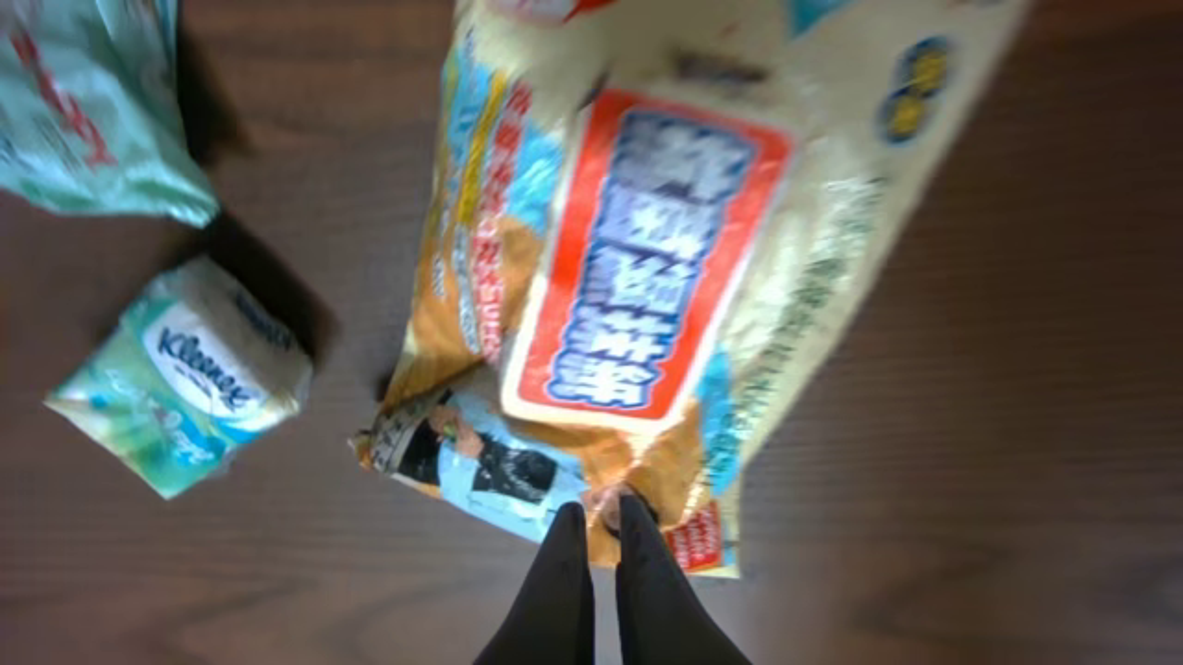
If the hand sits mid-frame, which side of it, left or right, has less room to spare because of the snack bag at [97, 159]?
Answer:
left
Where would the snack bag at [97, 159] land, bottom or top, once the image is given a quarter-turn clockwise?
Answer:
top
